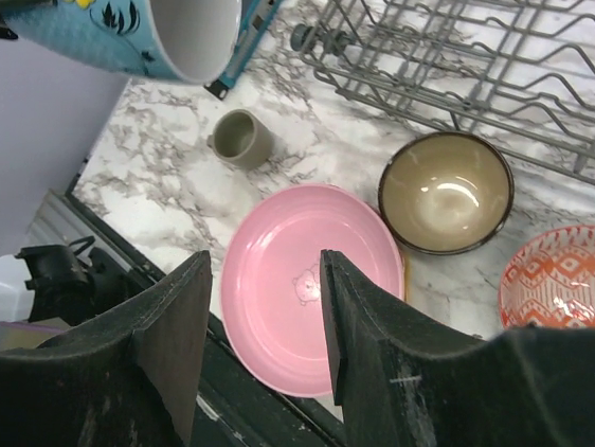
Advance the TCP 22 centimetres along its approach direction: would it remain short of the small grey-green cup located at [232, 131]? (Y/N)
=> Y.
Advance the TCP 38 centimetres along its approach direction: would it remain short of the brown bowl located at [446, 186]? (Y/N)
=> N.
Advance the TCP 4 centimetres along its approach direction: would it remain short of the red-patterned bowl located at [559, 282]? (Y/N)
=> Y.
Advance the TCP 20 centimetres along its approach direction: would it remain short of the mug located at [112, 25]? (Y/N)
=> N.
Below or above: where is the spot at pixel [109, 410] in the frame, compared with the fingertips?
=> In the frame, the spot at pixel [109, 410] is below the fingertips.
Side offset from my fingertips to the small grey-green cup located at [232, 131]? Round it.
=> The lateral move that lines the hand up with the small grey-green cup located at [232, 131] is 6 centimetres to the left.
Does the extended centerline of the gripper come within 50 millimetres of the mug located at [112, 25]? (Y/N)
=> N.
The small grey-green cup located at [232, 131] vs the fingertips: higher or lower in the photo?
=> The small grey-green cup located at [232, 131] is higher in the photo.
